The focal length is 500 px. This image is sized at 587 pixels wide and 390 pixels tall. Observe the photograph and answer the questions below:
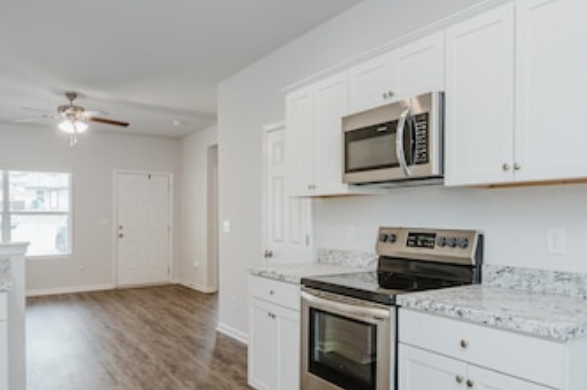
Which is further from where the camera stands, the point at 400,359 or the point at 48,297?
the point at 48,297

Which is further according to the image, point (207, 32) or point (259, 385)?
point (207, 32)

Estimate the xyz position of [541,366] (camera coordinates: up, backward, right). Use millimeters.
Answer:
(-567, -1528, 824)

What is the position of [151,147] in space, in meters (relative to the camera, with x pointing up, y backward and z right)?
(0.81, -9.79, -2.53)

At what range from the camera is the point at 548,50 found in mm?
1917

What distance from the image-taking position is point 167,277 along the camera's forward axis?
383 inches

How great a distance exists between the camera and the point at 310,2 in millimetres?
3769

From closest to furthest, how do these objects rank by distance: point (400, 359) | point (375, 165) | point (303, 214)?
1. point (400, 359)
2. point (375, 165)
3. point (303, 214)

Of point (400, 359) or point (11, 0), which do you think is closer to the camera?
point (400, 359)

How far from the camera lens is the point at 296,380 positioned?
9.82 ft

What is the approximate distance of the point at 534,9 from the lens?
1978 mm

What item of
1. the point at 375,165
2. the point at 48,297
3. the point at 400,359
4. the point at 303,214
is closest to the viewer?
the point at 400,359

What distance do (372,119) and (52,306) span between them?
654 cm

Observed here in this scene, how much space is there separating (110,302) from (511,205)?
680cm

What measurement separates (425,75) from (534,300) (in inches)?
48.4

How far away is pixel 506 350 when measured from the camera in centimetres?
165

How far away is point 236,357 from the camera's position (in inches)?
182

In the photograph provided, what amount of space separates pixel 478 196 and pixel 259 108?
2.97 metres

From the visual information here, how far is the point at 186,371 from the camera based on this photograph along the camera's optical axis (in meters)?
4.25

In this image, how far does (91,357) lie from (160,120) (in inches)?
172

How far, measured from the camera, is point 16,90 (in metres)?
6.67

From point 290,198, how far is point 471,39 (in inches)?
94.3

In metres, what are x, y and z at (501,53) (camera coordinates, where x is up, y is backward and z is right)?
(0.59, -2.11, 0.89)
